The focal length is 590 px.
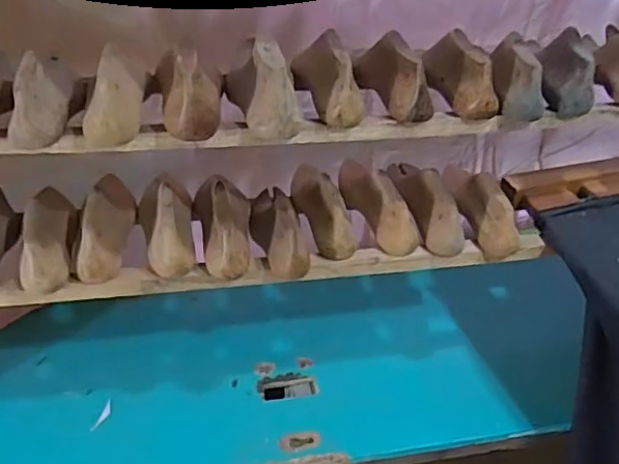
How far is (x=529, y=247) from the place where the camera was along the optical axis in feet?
2.73

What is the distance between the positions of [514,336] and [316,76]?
0.54 meters

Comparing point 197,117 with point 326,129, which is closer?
point 197,117

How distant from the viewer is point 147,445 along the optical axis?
0.84 metres

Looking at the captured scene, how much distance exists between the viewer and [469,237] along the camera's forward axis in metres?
0.83

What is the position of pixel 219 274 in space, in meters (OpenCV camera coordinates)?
(-0.114, 0.055, 0.744)

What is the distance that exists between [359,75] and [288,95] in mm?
185

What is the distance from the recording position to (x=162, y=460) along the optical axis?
2.723 feet

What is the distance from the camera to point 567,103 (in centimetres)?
70.8

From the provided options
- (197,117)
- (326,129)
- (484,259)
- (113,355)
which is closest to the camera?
(197,117)

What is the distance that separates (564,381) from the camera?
2.904 feet

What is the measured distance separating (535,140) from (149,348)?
3.046 ft

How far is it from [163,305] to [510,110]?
66.4 cm

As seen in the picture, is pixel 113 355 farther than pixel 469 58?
Yes

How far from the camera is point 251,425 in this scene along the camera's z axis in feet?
2.87

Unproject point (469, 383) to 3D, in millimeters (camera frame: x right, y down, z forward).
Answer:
(254, 242, 935)

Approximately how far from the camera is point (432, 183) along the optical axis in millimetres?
844

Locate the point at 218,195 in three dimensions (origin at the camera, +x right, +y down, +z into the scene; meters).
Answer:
(-0.124, -0.050, 0.796)

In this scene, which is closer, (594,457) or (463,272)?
(594,457)

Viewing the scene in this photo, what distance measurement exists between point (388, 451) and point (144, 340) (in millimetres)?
435

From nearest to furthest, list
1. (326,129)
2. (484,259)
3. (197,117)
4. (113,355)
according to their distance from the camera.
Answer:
1. (197,117)
2. (326,129)
3. (484,259)
4. (113,355)

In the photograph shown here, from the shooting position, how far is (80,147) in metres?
0.64

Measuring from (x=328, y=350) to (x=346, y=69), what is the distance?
0.50m
